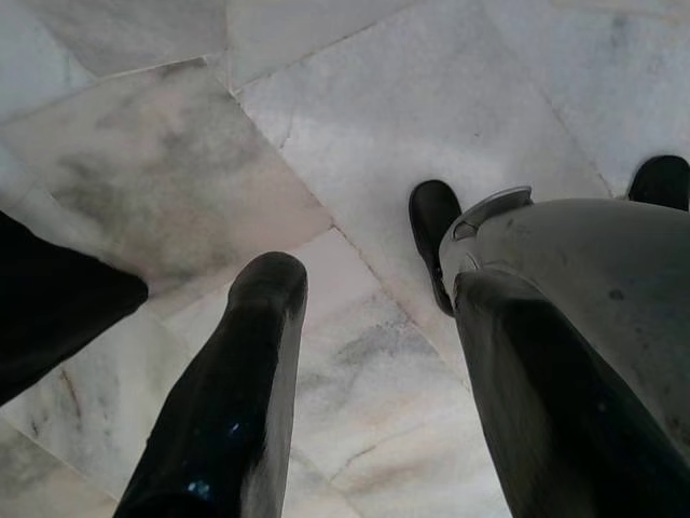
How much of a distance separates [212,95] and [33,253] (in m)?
0.359

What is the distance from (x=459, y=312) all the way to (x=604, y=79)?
23.46 inches

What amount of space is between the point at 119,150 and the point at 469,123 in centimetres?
49.1

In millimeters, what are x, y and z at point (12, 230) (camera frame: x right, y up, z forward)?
(-503, 46, 646)

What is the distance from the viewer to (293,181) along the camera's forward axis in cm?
60.9

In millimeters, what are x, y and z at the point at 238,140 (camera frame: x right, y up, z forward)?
(-154, 166, 605)

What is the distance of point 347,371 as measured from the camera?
2.150ft

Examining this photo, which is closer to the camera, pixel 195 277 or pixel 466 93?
pixel 466 93

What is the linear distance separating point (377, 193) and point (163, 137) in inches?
12.29

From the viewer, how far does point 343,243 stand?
2.032ft

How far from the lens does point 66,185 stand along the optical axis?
2.088 ft

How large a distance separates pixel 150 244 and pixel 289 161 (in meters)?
0.243

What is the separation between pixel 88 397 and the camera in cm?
70.4

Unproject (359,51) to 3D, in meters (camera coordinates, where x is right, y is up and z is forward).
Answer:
(0.013, 0.274, 0.569)

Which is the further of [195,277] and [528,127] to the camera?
[195,277]

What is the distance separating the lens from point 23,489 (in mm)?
752

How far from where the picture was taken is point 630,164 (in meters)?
0.570

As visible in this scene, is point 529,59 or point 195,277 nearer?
point 529,59

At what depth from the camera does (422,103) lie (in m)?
0.576

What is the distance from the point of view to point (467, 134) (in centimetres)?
57.9

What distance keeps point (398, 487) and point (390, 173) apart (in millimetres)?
485
